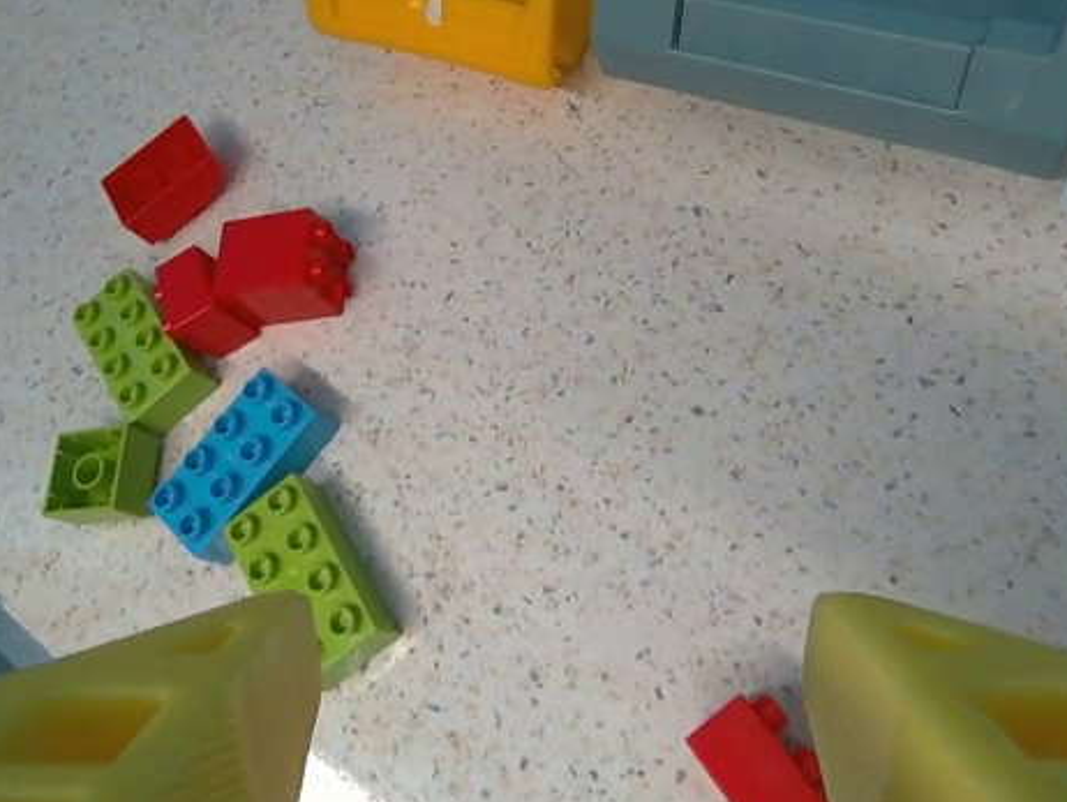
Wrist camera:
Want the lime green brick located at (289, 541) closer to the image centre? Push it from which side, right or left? Left.
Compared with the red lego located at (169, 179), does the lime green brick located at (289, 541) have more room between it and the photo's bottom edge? No.
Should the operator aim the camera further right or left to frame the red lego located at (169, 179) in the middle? Left.
